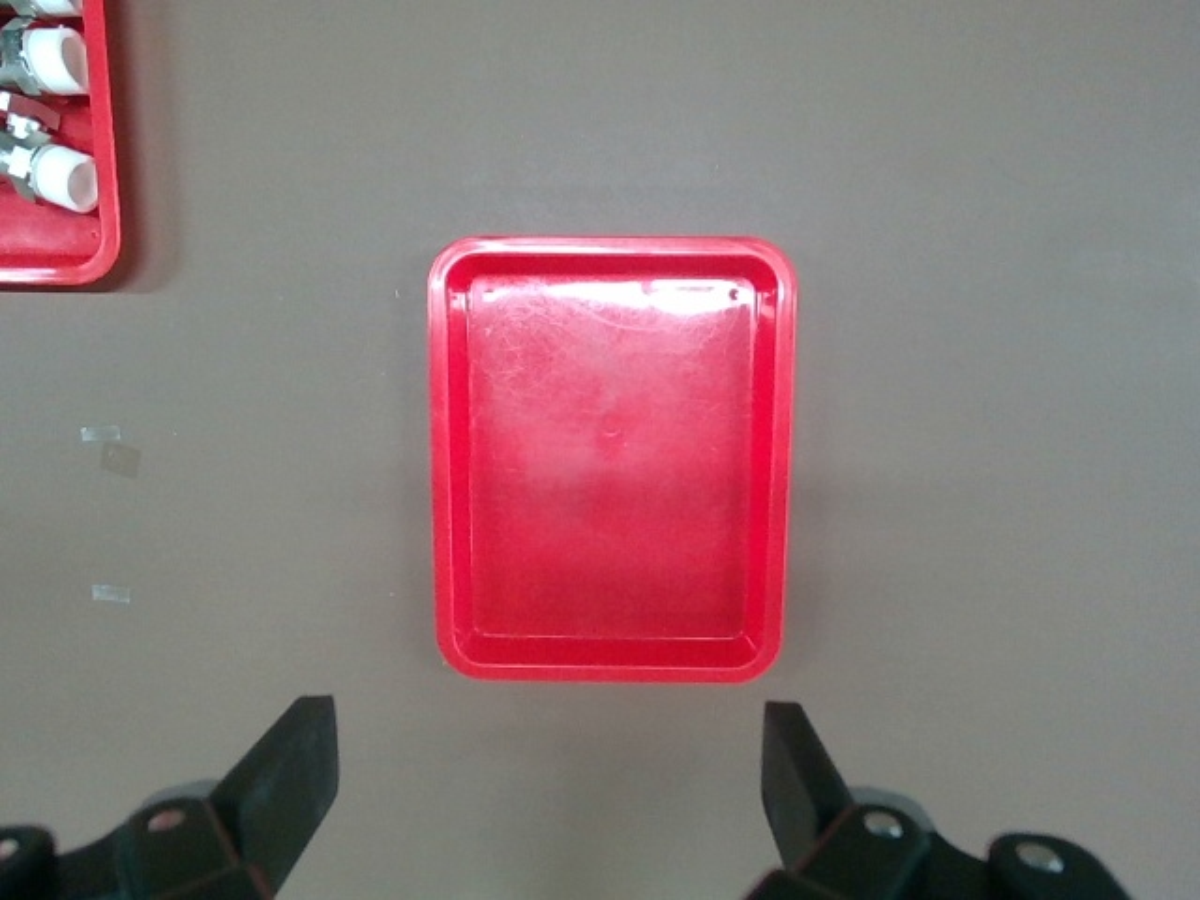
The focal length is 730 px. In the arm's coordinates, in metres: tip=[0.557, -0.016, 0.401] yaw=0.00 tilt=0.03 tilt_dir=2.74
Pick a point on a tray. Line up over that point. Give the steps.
Tray: at (610, 460)
Going straight down, the gripper lands at: (600, 475)
Error right in the picture ≈ 0.008 m
Error up in the picture ≈ 0.012 m
Picture right, in the arm's axes = (cos(yaw), sin(yaw)) = (cos(0.00), sin(0.00)) = (1.000, 0.000)
Picture up, in the arm's axes = (-sin(yaw), cos(yaw)) = (0.000, 1.000)
Move = error right × picture right + error up × picture up = 0.008 × (1.000, 0.000) + 0.012 × (0.000, 1.000) = (0.008, 0.012) m
New position = tip + move = (0.557, -0.016) + (0.008, 0.012) = (0.565, -0.004) m
Length of the move = √(0.008² + 0.012²) = 0.014 m
Already lined up (within 0.02 m)? 0.014 < 0.02, so yes
